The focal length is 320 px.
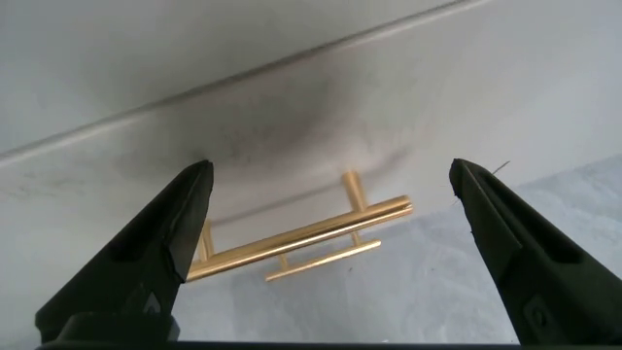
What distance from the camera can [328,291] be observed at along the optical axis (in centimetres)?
63.9

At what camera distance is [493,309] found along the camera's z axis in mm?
575

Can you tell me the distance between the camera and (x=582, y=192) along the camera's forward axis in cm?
61.5

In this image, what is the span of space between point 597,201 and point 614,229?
56 millimetres

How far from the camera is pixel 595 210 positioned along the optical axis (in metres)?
0.60

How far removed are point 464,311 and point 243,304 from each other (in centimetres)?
43.4

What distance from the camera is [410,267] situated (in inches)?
24.61

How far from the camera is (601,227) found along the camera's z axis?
0.59m

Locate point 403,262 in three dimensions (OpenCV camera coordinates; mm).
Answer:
(189, 176, 630)

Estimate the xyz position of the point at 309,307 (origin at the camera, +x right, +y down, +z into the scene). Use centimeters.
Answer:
(0.1, 26.8, 63.6)

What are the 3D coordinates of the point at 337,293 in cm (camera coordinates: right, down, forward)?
(5.7, 23.8, 63.5)

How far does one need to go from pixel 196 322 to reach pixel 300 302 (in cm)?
23.1

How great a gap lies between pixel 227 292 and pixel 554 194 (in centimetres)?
69.7

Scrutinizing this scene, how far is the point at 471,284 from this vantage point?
596 millimetres

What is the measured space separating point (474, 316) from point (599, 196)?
0.34m

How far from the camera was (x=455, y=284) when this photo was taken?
60.1 centimetres

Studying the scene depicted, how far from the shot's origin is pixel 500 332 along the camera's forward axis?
22.21 inches

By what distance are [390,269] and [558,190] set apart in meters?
0.37
